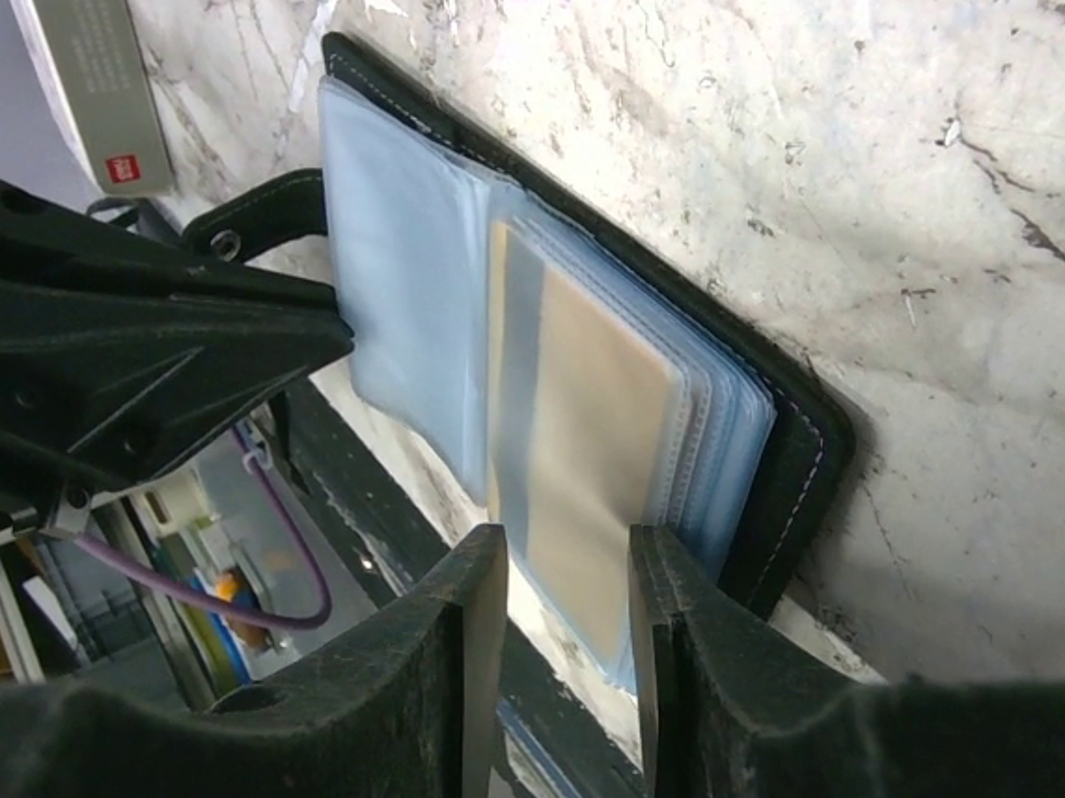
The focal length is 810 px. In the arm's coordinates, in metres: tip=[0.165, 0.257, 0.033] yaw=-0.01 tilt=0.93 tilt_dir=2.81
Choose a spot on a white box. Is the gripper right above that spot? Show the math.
White box: pixel (77, 30)
Spot straight below the gripper: (617, 512)
Offset right in the picture ~ -0.329 m
Offset up in the picture ~ 0.047 m
Picture right, in the arm's axes = (cos(yaw), sin(yaw)) = (cos(-0.01), sin(-0.01)) = (1.000, -0.010)
Picture up, in the arm's axes = (-sin(yaw), cos(yaw)) = (0.010, 1.000)
Move = offset right * picture right + offset up * picture up = -0.329 * (1.000, -0.010) + 0.047 * (0.010, 1.000) = (-0.329, 0.050) m
Target = tip + move = (0.165, 0.257) + (-0.329, 0.050) = (-0.164, 0.307) m
Length of the move = sqrt((-0.329)**2 + 0.050**2) = 0.333 m
Lined up (within 0.02 m)? 0.333 >= 0.02, so no
